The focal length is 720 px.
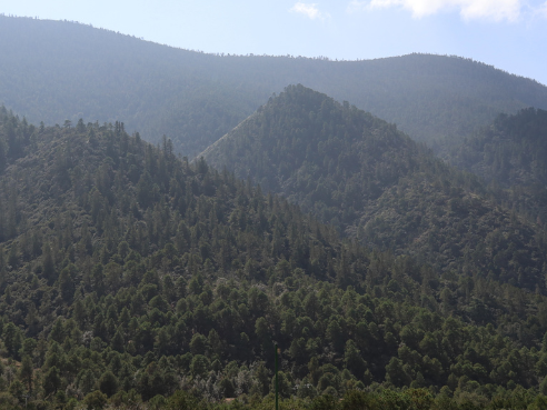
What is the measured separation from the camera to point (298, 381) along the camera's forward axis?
257 ft

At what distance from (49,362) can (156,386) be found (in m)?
12.4

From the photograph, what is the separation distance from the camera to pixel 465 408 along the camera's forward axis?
49686 mm

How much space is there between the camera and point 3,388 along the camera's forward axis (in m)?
69.0

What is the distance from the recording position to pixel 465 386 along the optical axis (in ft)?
269

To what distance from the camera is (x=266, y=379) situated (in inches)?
2971

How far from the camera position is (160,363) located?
7695 cm

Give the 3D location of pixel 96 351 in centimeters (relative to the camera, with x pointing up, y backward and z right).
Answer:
(-1617, -7943, -1975)

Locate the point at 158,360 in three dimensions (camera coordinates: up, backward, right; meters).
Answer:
(-16.81, -78.37, -12.64)

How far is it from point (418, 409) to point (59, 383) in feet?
126

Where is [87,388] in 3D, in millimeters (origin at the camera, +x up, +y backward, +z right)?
(-17723, -69835, -18183)

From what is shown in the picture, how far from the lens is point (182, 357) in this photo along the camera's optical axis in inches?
3162

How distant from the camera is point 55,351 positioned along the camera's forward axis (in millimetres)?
78607

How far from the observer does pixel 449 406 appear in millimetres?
48936
